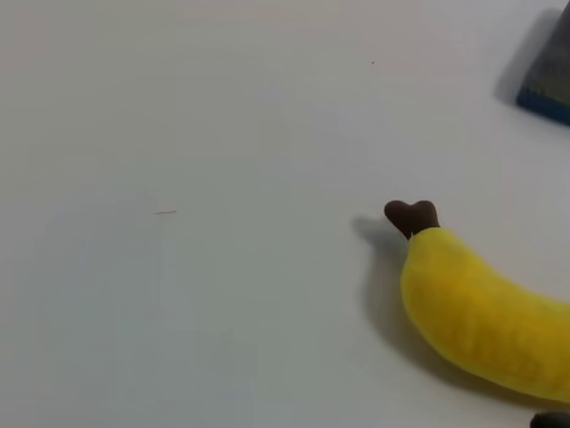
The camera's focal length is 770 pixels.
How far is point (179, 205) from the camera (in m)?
0.467
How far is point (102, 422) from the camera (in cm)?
38.9
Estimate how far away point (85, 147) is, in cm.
49.1
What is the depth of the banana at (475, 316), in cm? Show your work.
Physical span ≈ 4.9 cm
Edges: (446, 359), (502, 277)
Span in the image = sqrt((502 - 446)^2 + (359 - 277)^2) = 99 px
Distance = focal length * physical span / span in the image = 770 * 4.9 / 99 = 38.1 cm
